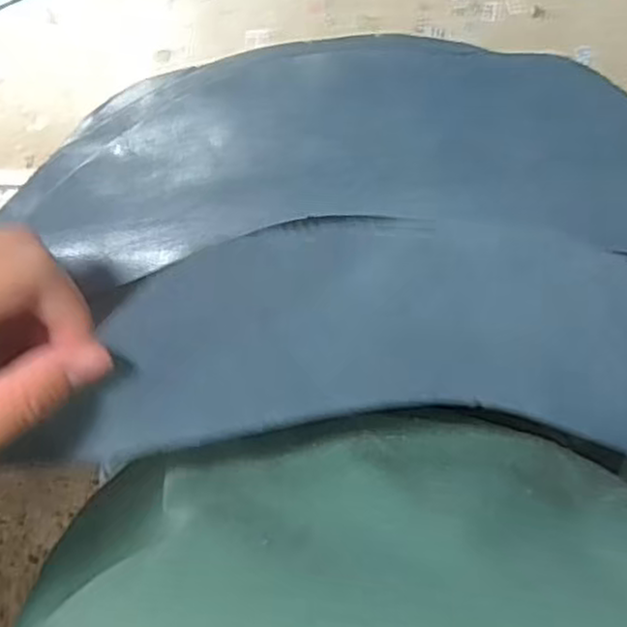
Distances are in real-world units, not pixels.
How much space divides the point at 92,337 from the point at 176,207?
0.215 feet

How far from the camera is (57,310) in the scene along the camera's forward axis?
0.226 m

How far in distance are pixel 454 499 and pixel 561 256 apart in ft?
0.273

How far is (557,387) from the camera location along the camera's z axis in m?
0.258

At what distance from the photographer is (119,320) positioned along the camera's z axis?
238 millimetres

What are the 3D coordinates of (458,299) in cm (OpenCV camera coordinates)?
(4.7, -0.7, 25.5)

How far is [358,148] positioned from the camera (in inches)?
10.61

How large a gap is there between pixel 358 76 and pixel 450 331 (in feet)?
0.314

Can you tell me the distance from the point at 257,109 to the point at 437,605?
16.8 cm

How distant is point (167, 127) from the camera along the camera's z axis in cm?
27.1

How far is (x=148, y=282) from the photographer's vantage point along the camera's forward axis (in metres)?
0.239

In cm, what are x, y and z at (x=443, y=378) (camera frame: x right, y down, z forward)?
(4.2, 1.9, 26.0)

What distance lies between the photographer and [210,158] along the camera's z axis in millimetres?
272

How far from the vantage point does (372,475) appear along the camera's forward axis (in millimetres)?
264

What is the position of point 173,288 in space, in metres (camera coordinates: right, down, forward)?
(-0.046, -0.009, 0.243)

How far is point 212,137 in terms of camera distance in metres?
0.271

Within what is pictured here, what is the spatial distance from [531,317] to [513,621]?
94mm
